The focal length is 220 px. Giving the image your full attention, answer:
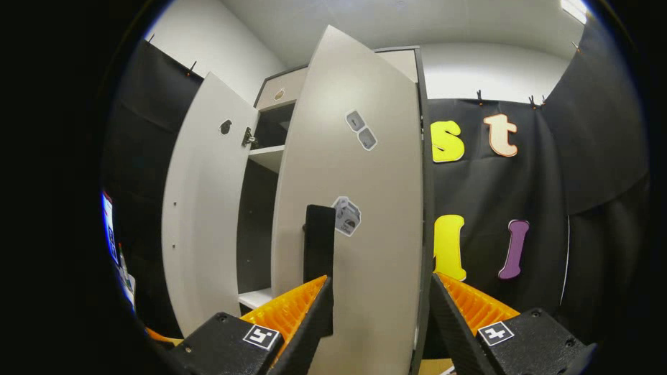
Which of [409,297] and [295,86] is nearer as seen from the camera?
[409,297]

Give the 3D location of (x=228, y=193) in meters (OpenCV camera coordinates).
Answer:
(-0.300, 0.013, 0.554)

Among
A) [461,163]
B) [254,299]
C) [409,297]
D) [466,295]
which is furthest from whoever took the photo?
[461,163]

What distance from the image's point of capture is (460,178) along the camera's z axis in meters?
0.819

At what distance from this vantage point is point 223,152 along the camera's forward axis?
52.5 cm

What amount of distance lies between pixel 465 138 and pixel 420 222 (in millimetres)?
775

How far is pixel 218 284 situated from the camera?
47.1cm

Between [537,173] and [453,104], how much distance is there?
60.5 centimetres

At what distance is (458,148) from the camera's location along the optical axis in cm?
86.0

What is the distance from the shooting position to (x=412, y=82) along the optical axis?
40.6 centimetres

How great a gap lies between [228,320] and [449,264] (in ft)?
2.880

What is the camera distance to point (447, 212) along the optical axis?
31.31 inches

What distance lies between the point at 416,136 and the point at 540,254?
918 mm

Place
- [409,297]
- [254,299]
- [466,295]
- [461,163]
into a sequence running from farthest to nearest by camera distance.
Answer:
[461,163] → [254,299] → [409,297] → [466,295]

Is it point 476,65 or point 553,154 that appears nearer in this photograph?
point 553,154

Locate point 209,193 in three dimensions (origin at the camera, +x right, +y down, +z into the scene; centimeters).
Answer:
(-32.8, 1.0, 49.0)

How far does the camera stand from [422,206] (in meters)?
0.350

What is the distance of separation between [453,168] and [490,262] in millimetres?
502

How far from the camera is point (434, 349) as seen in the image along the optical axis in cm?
61.0

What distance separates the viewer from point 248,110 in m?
0.588

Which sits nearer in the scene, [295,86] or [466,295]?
[466,295]

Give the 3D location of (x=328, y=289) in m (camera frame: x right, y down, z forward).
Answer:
(-0.007, 0.079, 0.134)

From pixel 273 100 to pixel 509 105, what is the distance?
1203 mm
